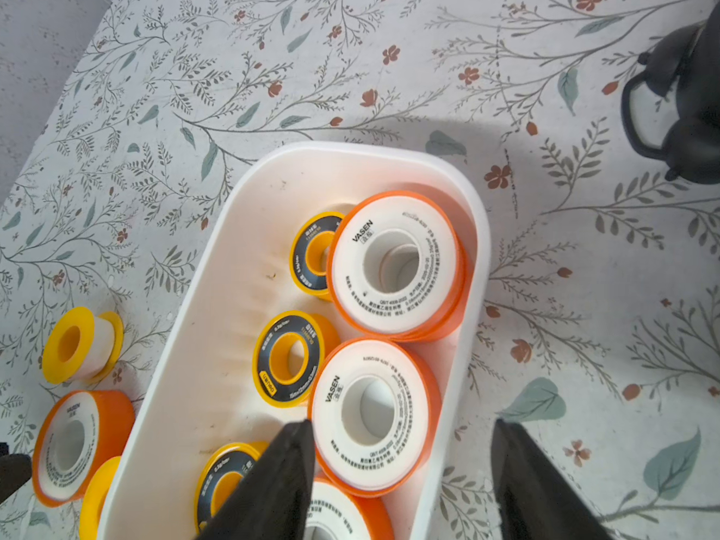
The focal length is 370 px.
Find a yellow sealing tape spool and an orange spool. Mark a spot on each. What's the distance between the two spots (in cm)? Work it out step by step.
Yellow sealing tape spool: pixel (84, 345), depth ~ 29.7 cm
Orange spool: pixel (84, 433), depth ~ 27.4 cm
Gap in the image plane ~ 5.9 cm
Depth gap = 29.7 - 27.4 = 2.3 cm
Straight-line distance = sqrt(gap in the image plane**2 + depth gap**2) = sqrt(5.9**2 + 2.3**2) = 6.3 cm
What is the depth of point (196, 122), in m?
0.374
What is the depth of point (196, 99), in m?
0.386
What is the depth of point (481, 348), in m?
0.208
